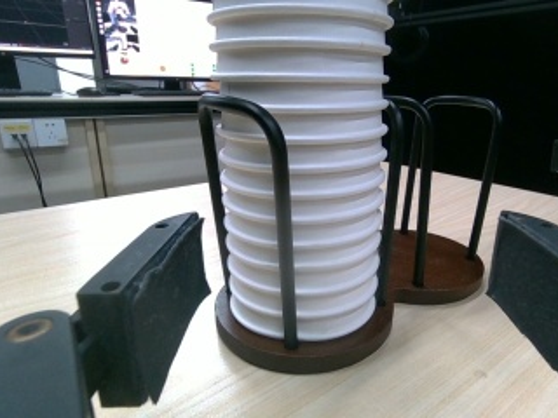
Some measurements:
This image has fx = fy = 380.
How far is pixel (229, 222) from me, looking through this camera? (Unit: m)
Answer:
That's 0.199 meters.
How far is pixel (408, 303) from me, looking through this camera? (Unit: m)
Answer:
That's 0.242 meters.
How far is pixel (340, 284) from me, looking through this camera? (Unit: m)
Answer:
That's 0.184 meters.
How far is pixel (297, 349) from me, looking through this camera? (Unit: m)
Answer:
That's 0.188 meters.
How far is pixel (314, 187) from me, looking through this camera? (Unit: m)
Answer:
That's 0.167 meters.
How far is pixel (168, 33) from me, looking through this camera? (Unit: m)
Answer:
That's 1.672 meters.
